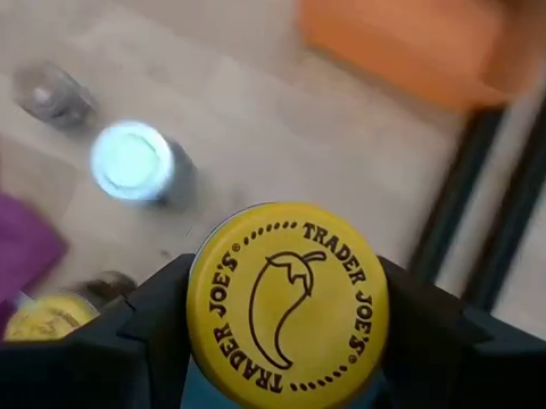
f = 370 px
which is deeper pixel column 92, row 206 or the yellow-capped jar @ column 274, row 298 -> Pixel column 92, row 206.
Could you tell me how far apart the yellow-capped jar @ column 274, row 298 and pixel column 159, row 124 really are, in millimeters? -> 263 mm.
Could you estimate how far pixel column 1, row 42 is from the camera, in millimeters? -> 298 mm.
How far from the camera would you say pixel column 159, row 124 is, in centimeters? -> 31.0 cm.
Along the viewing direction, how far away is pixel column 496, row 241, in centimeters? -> 31.9 cm.
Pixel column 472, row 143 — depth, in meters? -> 0.322 m.
